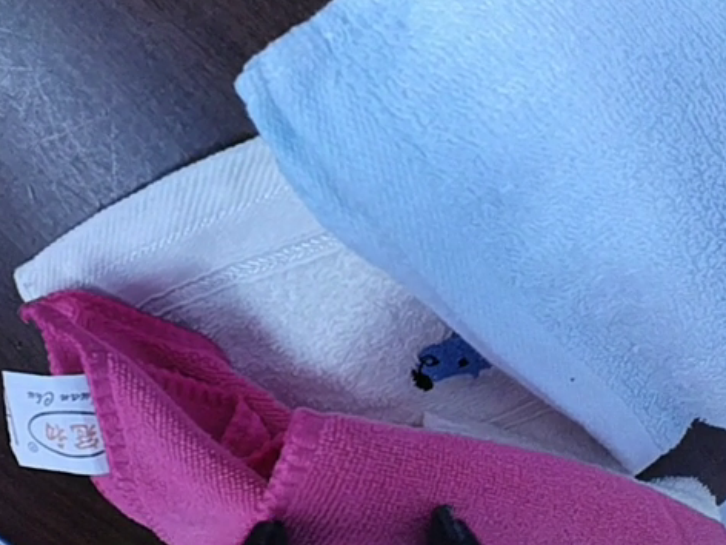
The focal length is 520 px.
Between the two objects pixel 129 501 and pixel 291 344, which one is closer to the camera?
pixel 129 501

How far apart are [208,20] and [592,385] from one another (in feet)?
0.439

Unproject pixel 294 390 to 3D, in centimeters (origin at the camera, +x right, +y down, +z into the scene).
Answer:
(-1.8, 3.2, 13.7)

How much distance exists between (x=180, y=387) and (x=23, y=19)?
0.338ft

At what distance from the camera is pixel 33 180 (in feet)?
0.395

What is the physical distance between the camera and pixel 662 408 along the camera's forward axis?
134mm

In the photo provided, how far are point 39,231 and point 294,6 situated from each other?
0.091 m

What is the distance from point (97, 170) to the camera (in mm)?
121

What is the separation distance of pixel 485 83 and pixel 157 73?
76 millimetres

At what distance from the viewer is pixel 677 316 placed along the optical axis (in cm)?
11.7

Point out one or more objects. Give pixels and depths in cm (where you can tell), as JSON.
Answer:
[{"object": "cream towel", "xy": [251, 282], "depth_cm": 12.8}, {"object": "pink towel", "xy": [466, 514]}, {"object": "light blue towel", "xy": [589, 130], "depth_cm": 9.9}, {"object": "small white label", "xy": [56, 422], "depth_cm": 10.0}]

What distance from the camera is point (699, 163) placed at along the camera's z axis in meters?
0.100

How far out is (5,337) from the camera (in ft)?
0.451

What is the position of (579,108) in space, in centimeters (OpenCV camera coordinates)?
(4.4, -3.3, 9.7)

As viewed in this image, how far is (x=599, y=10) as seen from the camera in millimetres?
90

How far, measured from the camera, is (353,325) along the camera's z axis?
0.432ft

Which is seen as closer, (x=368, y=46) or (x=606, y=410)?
(x=368, y=46)

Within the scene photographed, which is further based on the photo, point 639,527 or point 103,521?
point 103,521
